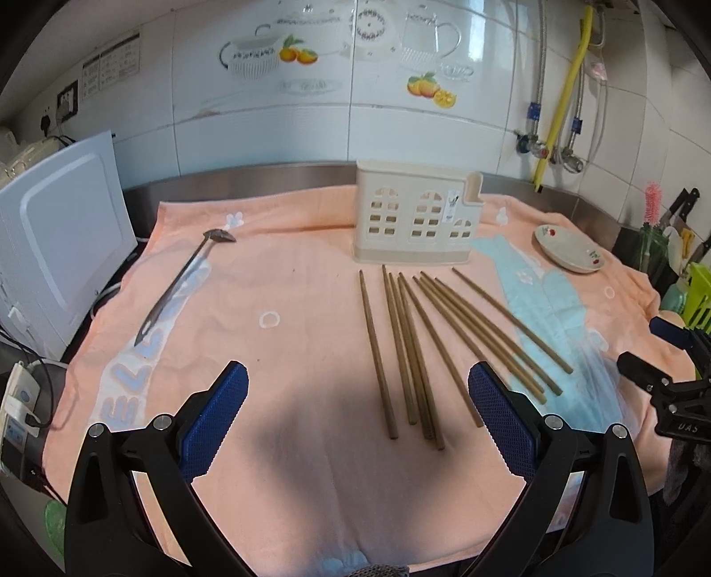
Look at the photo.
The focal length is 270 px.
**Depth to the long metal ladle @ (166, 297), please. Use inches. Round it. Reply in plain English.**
The range from the camera to the long metal ladle @ (166, 297) is 12 inches.

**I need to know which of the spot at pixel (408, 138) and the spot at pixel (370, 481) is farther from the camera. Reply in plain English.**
Ranking the spot at pixel (408, 138) and the spot at pixel (370, 481) by depth, the farther comes out as the spot at pixel (408, 138).

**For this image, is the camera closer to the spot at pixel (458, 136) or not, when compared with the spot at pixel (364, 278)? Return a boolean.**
false

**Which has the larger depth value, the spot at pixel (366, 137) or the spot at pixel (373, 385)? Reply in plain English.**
Between the spot at pixel (366, 137) and the spot at pixel (373, 385), the one lying at greater depth is the spot at pixel (366, 137).

